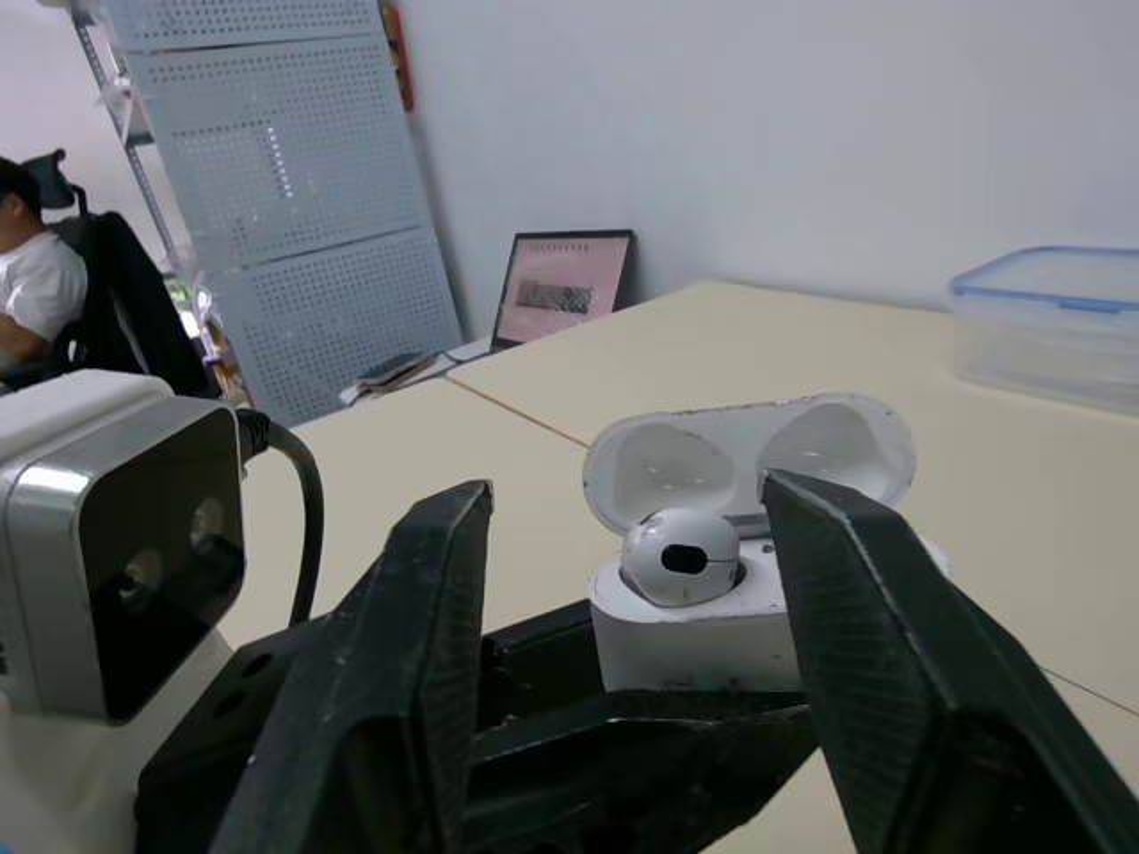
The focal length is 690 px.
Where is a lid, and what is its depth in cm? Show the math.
Pixel: (705, 458)
Endpoints: (584, 488), (911, 452)
Span in pixels = sqrt((911 - 584)^2 + (488 - 452)^2) = 329 px
Physical span ≈ 5.2 cm
Depth = focal length * physical span / span in pixels = 690 * 5.2 / 329 = 10.9 cm
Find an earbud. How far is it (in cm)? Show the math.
Pixel: (682, 552)
Endpoints: (622, 557), (739, 557)
Span in pixels = 739 - 622 = 117 px
Physical span ≈ 1.7 cm
Depth = focal length * physical span / span in pixels = 690 * 1.7 / 117 = 10.0 cm
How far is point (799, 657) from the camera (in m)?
0.087
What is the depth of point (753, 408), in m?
0.109
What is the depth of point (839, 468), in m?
0.109
